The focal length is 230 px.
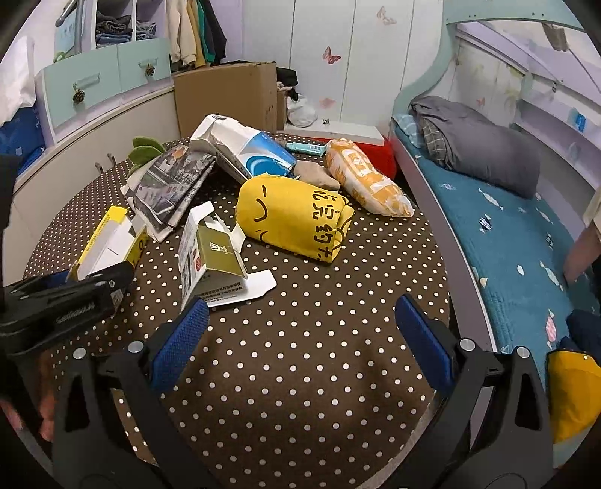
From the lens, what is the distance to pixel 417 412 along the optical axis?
0.10 meters

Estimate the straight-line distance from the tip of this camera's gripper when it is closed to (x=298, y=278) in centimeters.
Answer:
5.1

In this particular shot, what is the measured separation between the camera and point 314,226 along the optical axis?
17.2 cm

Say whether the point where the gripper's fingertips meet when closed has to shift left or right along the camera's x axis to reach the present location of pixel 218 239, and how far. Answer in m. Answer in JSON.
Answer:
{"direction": "left", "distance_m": 0.061}

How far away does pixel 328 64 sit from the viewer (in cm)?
126.0

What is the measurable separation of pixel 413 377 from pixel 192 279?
0.16 metres

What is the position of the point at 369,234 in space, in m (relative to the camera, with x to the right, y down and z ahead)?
(0.066, 0.003, 0.221)

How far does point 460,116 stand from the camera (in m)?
1.04

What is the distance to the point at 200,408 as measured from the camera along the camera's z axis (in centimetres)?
10.1

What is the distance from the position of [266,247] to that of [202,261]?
7.7cm

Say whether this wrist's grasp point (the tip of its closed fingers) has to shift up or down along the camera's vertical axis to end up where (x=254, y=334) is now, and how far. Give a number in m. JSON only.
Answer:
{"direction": "down", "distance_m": 0.033}

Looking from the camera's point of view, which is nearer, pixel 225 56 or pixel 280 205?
pixel 280 205

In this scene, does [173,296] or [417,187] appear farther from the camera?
[417,187]

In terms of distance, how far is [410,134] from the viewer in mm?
1267

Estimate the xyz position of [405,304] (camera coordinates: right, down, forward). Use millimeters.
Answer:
(50, 35, 101)

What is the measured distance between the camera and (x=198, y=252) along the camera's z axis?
14.0 cm

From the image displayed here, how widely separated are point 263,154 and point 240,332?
18.3cm

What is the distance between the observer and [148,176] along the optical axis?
24.1 centimetres

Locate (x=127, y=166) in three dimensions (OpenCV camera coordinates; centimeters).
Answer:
(-32.5, -12.1, 32.9)

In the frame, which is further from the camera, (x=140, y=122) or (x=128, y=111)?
(x=140, y=122)

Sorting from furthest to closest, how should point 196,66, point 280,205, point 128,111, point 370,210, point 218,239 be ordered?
1. point 196,66
2. point 128,111
3. point 370,210
4. point 280,205
5. point 218,239

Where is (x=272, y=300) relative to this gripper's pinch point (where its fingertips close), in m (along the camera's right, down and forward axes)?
(-0.023, 0.014, 0.035)

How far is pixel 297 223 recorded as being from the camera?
0.18 metres

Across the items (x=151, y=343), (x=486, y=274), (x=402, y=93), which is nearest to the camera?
(x=151, y=343)

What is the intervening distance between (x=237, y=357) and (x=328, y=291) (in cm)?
8.3

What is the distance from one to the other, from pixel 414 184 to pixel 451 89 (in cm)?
95.6

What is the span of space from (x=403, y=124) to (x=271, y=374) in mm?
1623
